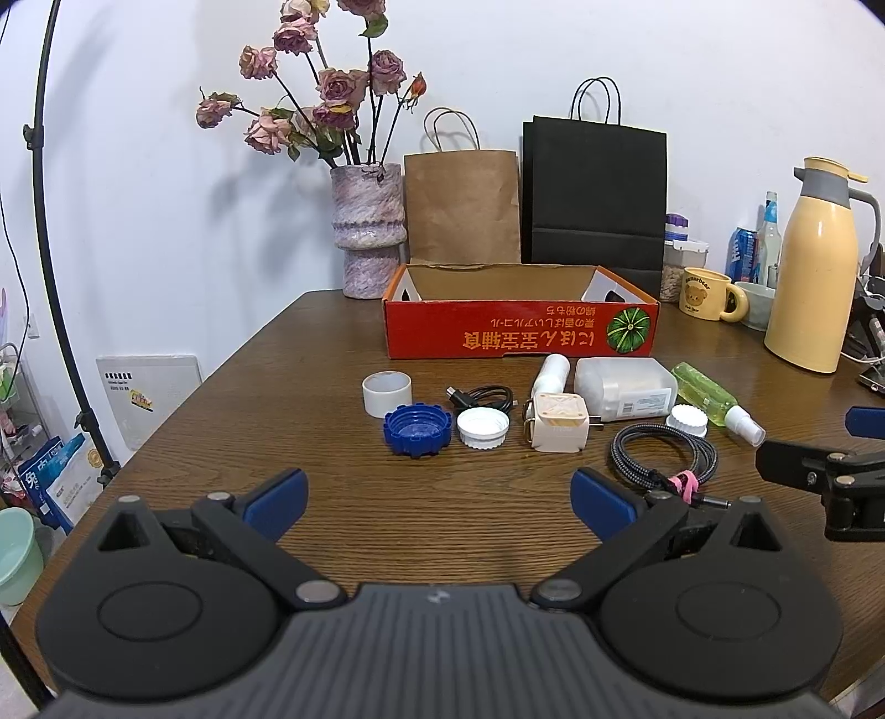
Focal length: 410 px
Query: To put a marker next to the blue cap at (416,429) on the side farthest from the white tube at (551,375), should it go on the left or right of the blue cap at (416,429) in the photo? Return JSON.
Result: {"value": "left"}
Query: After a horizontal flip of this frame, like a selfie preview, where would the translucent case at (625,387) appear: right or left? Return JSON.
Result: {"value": "left"}
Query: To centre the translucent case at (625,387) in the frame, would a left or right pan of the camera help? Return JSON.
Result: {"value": "right"}
